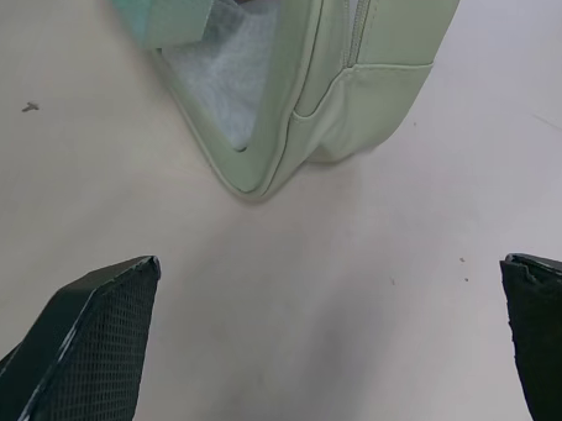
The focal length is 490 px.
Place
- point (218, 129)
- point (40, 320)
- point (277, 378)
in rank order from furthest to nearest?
1. point (218, 129)
2. point (277, 378)
3. point (40, 320)

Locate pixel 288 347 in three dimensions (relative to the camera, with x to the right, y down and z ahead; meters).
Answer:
(0.003, 0.059, 0.208)

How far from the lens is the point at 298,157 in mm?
233

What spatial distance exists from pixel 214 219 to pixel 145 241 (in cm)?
3.7

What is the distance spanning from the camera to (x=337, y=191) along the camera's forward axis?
0.271 m

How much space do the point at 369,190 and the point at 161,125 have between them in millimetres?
127

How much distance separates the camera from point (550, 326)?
0.264 feet

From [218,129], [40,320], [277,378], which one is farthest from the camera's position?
[218,129]

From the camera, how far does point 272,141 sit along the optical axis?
22.8 cm

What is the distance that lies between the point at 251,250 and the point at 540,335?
16.9 cm

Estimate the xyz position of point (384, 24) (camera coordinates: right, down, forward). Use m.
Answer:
(0.043, -0.077, 0.201)

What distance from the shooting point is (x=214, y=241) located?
0.795 feet

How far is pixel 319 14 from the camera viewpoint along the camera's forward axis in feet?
0.593

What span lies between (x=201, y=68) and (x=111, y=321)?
0.687ft

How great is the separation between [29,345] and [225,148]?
20.3cm

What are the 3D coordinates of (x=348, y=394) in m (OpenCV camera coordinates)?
(0.028, 0.076, 0.196)

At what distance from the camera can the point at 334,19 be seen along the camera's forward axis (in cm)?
18.5

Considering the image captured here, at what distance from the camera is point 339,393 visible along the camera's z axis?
7.74 inches

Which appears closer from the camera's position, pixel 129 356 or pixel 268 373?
pixel 129 356

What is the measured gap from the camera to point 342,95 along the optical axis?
220 mm

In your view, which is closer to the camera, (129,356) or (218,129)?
(129,356)

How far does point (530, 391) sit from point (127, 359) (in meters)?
0.073

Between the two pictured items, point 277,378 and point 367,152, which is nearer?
point 277,378
